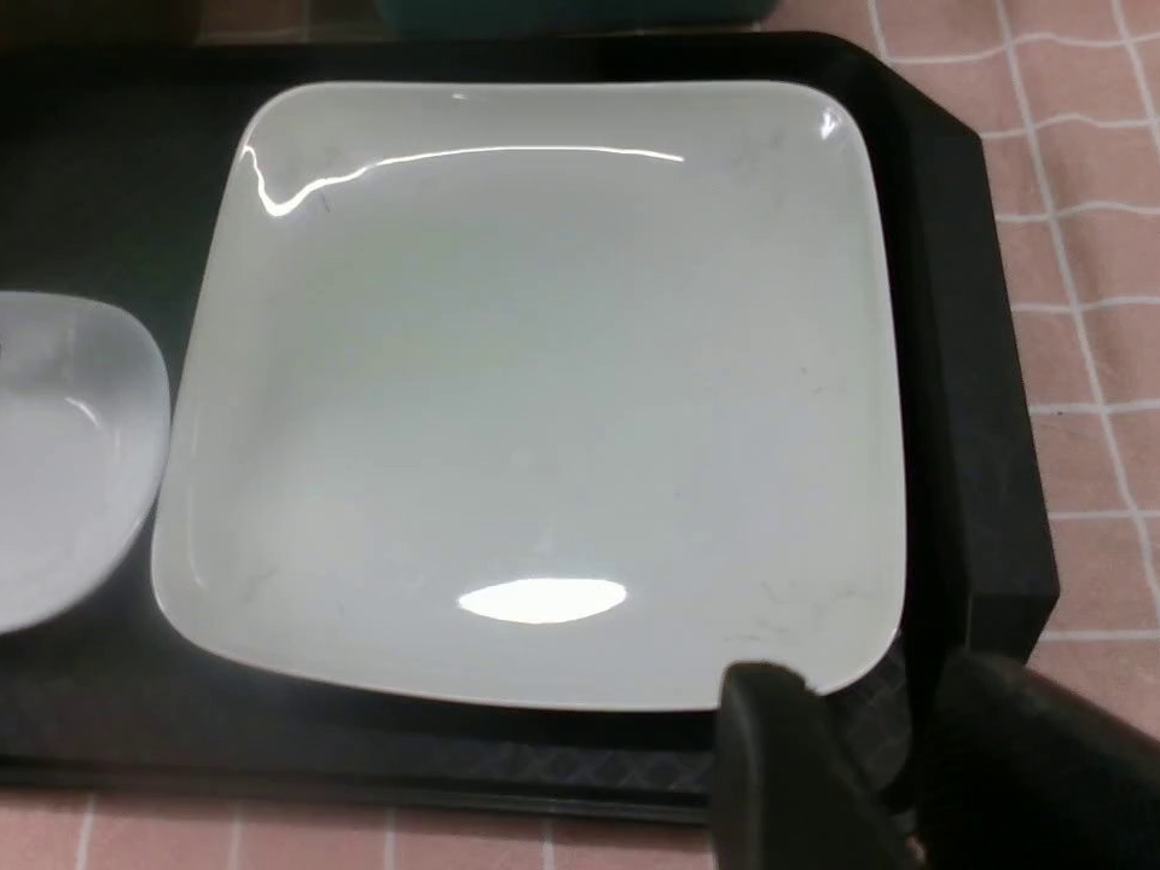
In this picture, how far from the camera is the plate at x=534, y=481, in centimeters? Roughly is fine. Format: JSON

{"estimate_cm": 37}

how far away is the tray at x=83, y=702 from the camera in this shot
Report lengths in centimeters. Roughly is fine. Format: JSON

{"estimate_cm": 36}

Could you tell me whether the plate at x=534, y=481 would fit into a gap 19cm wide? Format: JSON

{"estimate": false}

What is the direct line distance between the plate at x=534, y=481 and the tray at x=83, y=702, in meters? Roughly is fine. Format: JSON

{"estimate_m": 0.16}

